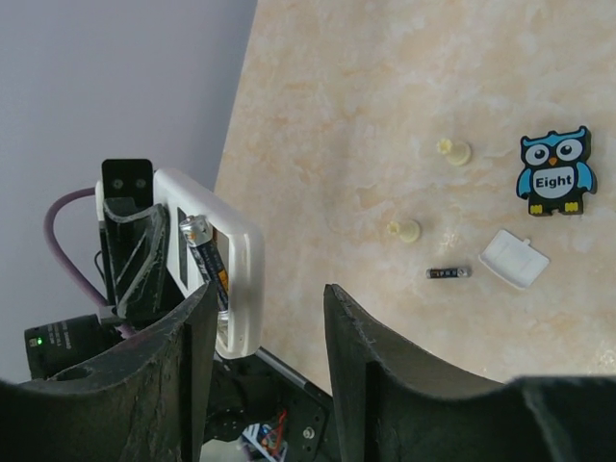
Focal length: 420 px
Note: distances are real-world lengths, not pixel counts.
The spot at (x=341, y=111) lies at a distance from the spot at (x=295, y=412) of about 39.1 cm.
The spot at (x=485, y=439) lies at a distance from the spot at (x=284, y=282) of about 54.4 cm.
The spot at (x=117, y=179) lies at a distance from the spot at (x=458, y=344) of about 34.3 cm.
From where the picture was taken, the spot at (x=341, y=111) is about 54.3 cm away.
